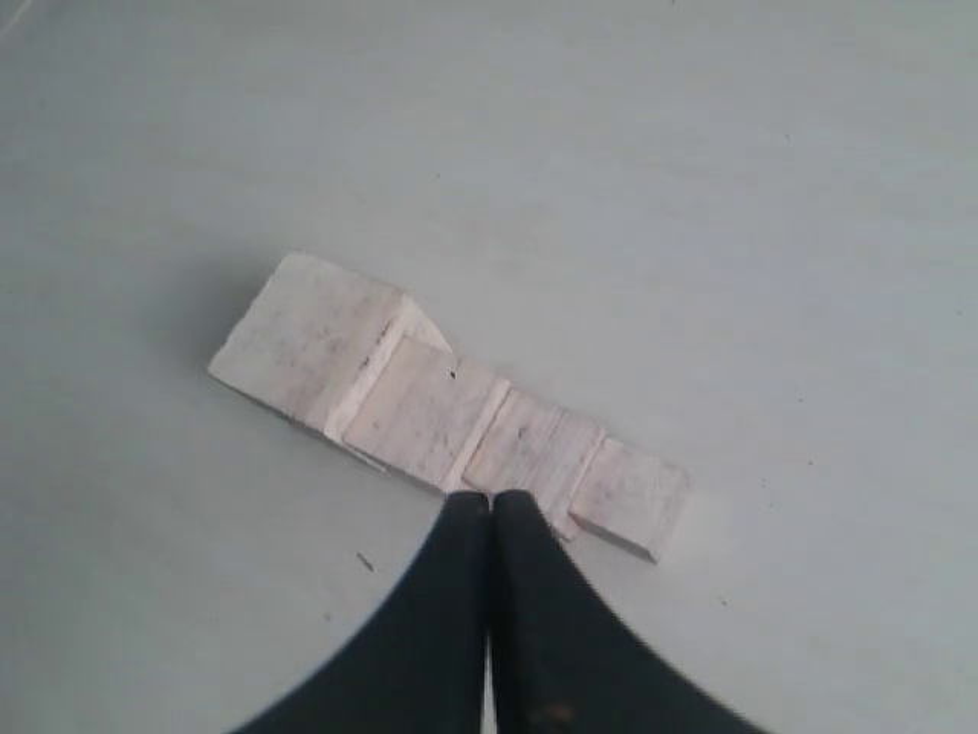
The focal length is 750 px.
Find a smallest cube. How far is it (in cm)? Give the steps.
Position in the image: (631, 496)
Edge pixels: (584, 476), (676, 520)
Size in pixels = √((676 - 584)² + (520 - 476)²) = 102 px
Actual size ≈ 4.6 cm
Distance from the camera = focal length · actual size / size in pixels = 750 · 4.6 / 102 = 33.8 cm
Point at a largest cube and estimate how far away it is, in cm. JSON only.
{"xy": [307, 340], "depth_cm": 36.9}
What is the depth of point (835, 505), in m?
0.34
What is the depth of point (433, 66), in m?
0.54
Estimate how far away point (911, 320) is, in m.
0.37
